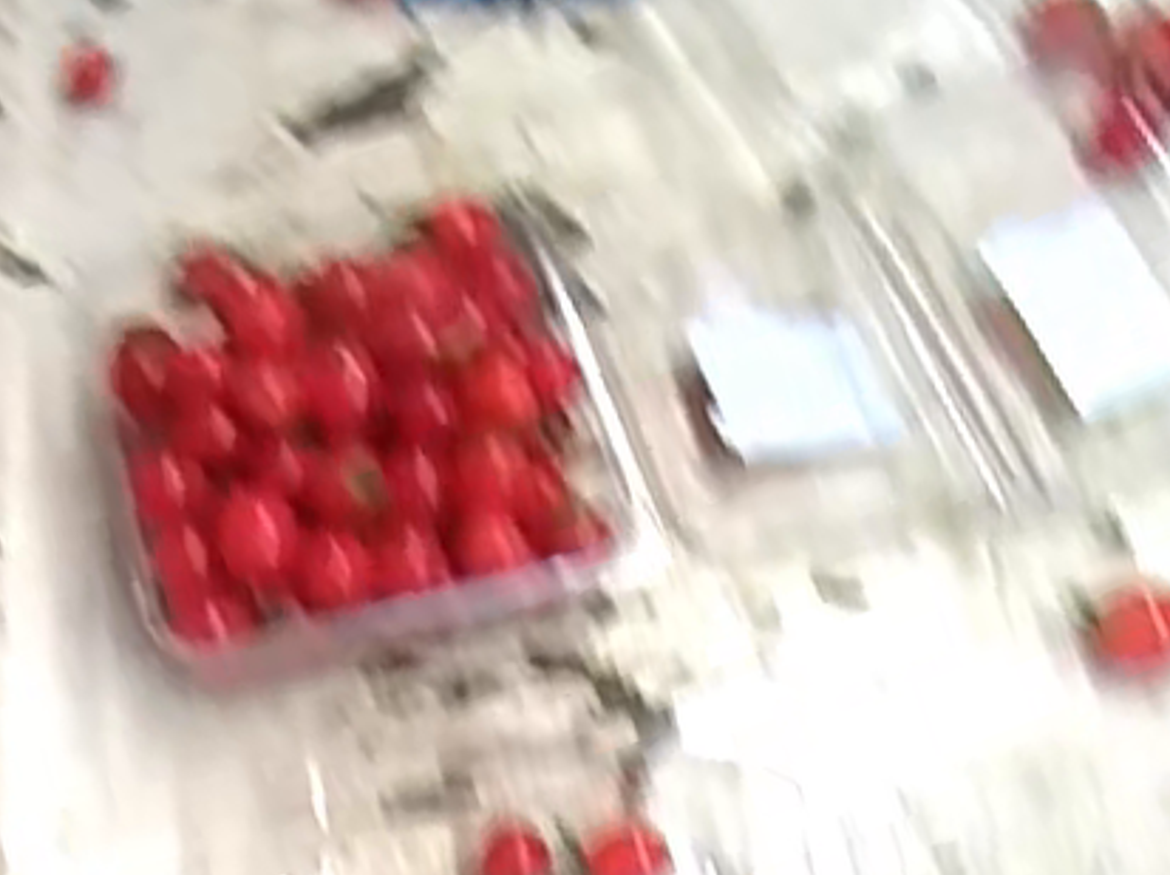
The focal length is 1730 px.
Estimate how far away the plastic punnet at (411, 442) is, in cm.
60.6
